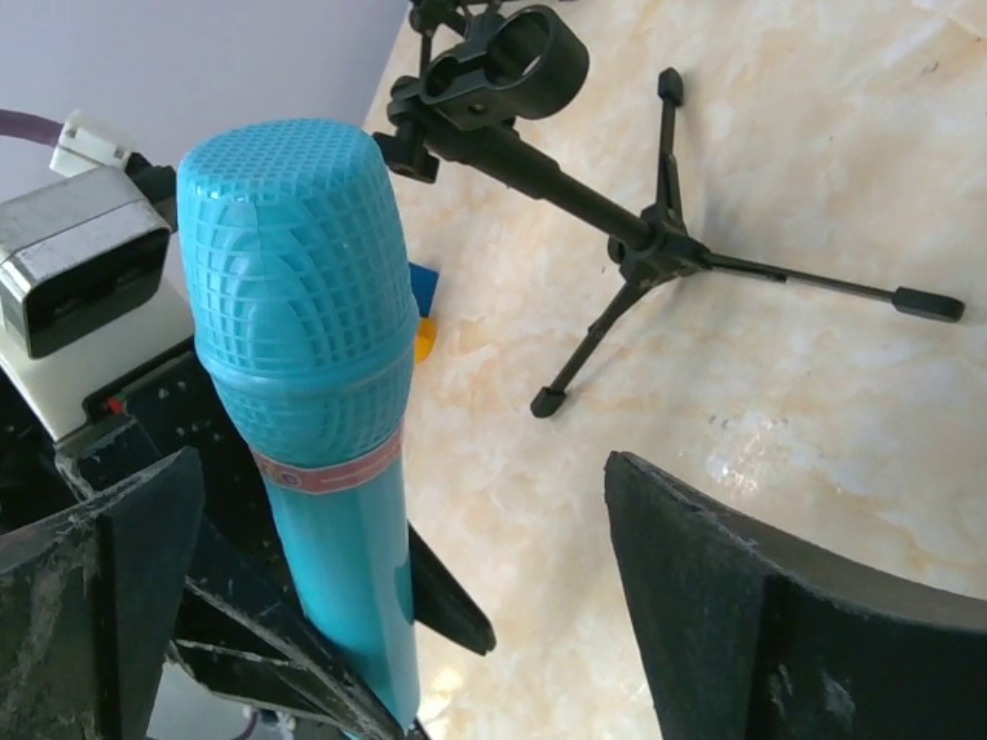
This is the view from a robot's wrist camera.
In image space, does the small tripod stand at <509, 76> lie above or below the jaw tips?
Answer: above
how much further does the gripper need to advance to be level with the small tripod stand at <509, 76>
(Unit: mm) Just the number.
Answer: 135
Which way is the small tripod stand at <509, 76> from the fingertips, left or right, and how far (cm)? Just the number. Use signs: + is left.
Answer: -3.3
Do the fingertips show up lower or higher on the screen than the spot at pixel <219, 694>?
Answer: higher
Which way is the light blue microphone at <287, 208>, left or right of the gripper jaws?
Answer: left
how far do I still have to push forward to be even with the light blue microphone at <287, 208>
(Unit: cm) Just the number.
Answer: 1.0
